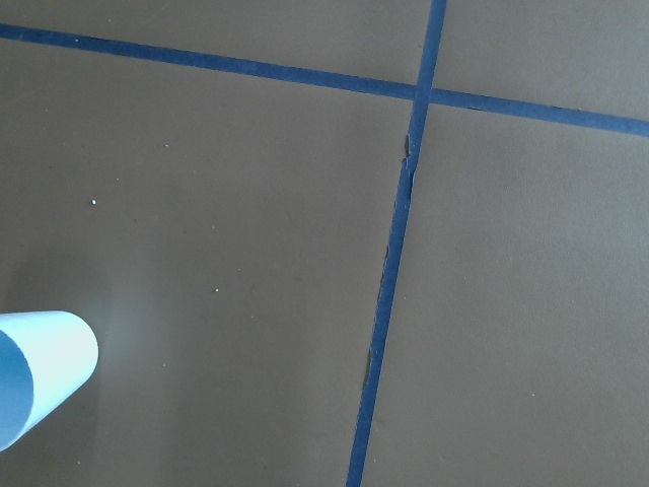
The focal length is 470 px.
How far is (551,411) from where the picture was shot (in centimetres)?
31.8

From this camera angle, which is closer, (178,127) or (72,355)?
(72,355)

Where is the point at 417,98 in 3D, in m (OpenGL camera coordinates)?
(0.062, 0.097, -0.317)

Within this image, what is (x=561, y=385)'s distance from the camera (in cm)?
31.7

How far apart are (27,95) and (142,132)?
0.288 ft

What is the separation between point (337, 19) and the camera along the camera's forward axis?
0.318 metres

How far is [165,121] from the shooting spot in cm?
32.7

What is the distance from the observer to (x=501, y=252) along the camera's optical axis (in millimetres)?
317

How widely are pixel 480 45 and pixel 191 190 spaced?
220 millimetres

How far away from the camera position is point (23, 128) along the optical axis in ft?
1.091

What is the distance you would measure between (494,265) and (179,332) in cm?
22.2

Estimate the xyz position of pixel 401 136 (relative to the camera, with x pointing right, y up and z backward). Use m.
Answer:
(0.051, 0.072, -0.318)

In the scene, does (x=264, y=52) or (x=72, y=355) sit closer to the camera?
(x=72, y=355)

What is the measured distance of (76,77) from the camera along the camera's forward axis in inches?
12.98

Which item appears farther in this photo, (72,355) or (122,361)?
(122,361)

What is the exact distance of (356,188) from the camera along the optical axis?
0.321 metres

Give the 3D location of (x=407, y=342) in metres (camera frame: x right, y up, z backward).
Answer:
(0.056, -0.069, -0.322)

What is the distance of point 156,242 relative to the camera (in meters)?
0.330

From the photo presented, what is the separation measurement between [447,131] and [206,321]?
0.694 ft

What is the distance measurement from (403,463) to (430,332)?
9.3cm

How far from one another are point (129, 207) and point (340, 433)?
21.7cm
